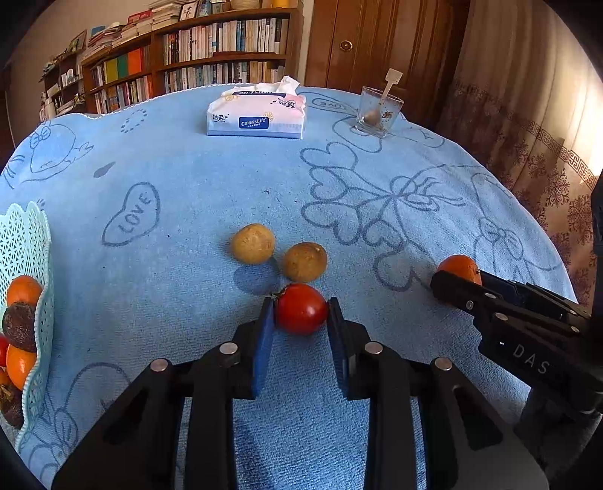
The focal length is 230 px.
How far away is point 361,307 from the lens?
0.141m

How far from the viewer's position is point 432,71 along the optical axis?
0.882 metres

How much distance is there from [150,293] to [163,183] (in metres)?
0.123

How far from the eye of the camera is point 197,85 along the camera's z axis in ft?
3.318

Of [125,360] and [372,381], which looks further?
[125,360]

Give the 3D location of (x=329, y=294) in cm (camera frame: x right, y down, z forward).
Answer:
(1.9, 3.0, 14.4)

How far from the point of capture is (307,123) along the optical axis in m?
0.323

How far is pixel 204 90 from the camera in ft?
1.171

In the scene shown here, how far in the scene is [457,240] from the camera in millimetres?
194

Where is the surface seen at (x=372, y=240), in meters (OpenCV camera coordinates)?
(0.059, -0.005, 0.180)

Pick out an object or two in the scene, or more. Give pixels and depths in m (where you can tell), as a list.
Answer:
- red tomato (300, 309): 0.112 m
- spoon (377, 113): 0.311 m
- tissue pack (256, 115): 0.252 m
- mint lattice basket (34, 241)

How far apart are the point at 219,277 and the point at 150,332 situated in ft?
0.191

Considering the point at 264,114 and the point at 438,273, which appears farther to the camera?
the point at 264,114

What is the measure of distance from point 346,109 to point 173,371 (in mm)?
488

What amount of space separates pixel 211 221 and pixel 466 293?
186 millimetres

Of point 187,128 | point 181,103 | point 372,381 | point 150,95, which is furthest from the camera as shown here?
point 150,95

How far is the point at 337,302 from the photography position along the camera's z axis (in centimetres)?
11.7

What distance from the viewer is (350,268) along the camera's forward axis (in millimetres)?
160
